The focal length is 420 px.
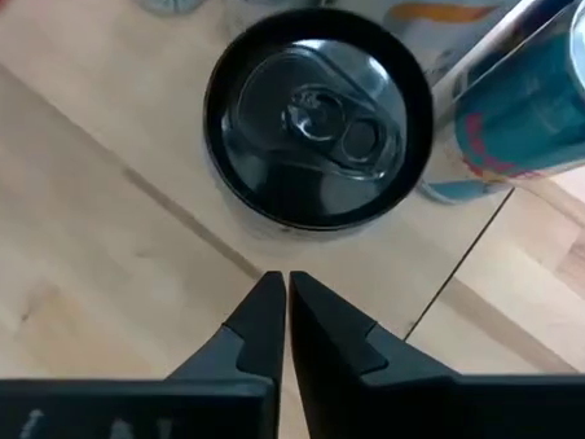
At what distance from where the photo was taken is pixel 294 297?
0.092m

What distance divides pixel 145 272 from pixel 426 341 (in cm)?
19.9

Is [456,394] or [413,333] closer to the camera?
[456,394]

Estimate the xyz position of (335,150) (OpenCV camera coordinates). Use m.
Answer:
(0.018, -0.030, 0.186)

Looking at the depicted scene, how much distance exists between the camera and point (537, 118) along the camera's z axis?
0.145 meters

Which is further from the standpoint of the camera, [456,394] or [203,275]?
[203,275]

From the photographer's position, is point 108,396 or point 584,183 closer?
point 108,396

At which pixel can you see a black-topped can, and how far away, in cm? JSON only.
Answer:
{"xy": [317, 114], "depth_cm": 18.6}

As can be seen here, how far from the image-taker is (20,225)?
0.911ft

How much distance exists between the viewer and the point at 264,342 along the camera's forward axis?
68 millimetres

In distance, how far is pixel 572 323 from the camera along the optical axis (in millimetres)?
307

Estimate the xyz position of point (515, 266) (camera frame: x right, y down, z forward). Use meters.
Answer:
(0.155, 0.033, 0.308)

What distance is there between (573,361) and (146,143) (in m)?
0.320

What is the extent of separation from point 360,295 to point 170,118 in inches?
6.15

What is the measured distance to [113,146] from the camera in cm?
24.8

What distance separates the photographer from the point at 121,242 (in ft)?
0.930

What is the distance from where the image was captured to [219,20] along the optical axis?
0.856ft

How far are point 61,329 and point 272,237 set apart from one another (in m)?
0.161
